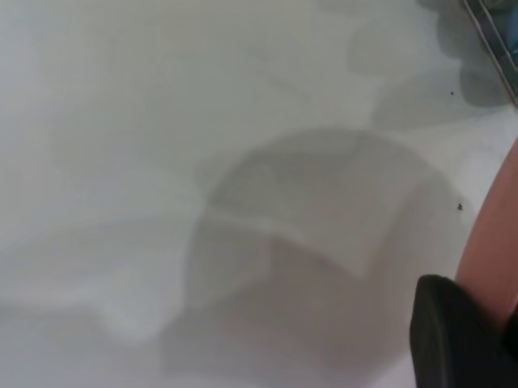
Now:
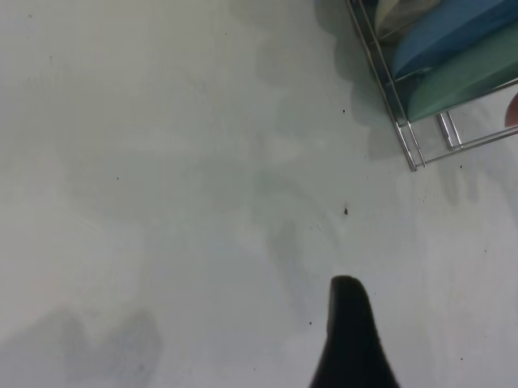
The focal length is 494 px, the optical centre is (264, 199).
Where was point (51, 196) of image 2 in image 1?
[143, 212]
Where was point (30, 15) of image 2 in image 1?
[112, 38]
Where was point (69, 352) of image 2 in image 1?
[169, 365]
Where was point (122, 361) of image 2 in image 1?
[221, 373]
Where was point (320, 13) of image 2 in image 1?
out of view
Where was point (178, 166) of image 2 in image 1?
[265, 171]
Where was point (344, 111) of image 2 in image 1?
[449, 92]
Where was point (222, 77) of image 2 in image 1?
[307, 73]
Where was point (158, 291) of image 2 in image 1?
[252, 301]
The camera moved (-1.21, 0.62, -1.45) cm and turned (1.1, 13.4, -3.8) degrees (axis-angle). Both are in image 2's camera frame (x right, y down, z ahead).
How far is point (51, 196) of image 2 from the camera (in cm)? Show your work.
In image 1: (143, 212)
Lens distortion: small
With the camera's turn undone = (143, 212) rotated by (-1.1, -13.4, 3.8) degrees = (9, 210)
Shift in x = 9 - 51 = -42 px
Pixels from centre = 9 - 264 = -255 px
Depth = (focal length * move right - pixels from centre * move ahead) / shift = (494 * (-1.21) - (-255) * (-1.45)) / (-42) = (-597.74 - 369.75) / (-42) = -967.49 / (-42) = 23.0 cm
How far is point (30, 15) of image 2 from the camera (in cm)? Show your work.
In image 1: (112, 38)
Lens distortion: small
With the camera's turn undone = (112, 38) rotated by (-1.1, -13.4, 3.8) degrees = (-13, 17)
Shift in x = -13 - 30 = -43 px
Pixels from centre = -13 - 264 = -277 px
Depth = (focal length * move right - pixels from centre * move ahead) / shift = (494 * (-1.21) - (-277) * (-1.45)) / (-43) = (-597.74 - 401.65) / (-43) = -999.39 / (-43) = 23.2 cm
